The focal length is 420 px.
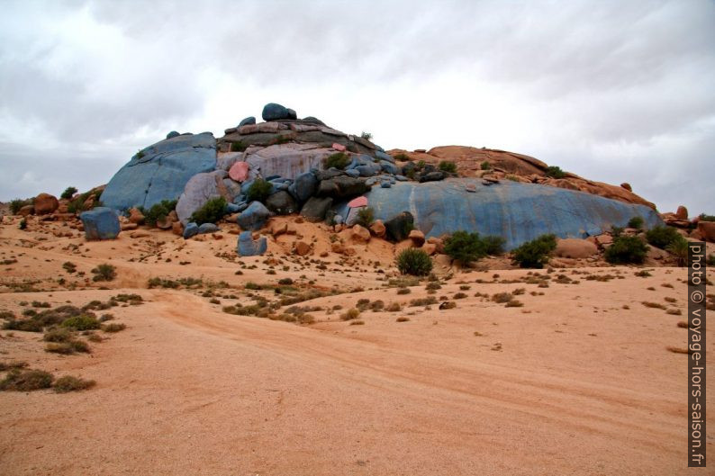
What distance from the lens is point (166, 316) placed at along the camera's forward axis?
12430 millimetres

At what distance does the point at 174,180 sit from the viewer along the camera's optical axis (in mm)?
44781

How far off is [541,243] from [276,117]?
39.1 m

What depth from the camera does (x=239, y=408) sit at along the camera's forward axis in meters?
5.20

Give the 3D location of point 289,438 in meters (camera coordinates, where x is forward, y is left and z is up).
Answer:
(4.44, 0.72, -2.12)

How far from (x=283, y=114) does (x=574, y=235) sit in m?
38.8

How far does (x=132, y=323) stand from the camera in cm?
1088

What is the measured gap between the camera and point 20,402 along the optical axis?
5074 mm

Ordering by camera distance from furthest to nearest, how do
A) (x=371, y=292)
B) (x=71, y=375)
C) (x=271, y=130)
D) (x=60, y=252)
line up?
(x=271, y=130) > (x=60, y=252) > (x=371, y=292) > (x=71, y=375)

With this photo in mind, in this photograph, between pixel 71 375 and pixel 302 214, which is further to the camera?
pixel 302 214

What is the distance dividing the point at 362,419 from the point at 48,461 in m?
3.11

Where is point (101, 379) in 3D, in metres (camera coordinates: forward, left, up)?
(6.18, 3.76, -2.07)

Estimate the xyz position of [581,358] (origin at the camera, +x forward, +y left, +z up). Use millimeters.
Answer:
(8148, -4329, -2334)

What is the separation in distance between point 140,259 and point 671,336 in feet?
101

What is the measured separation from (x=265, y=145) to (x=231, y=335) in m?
41.8

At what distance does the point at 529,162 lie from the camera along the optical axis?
190 feet

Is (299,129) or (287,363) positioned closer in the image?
(287,363)

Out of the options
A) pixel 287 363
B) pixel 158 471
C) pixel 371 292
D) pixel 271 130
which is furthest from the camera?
pixel 271 130

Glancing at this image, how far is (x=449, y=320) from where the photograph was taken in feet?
36.8

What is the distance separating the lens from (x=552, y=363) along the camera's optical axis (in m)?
7.88

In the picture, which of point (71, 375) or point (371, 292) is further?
point (371, 292)

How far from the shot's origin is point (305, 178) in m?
39.7

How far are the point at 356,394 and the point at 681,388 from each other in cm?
518
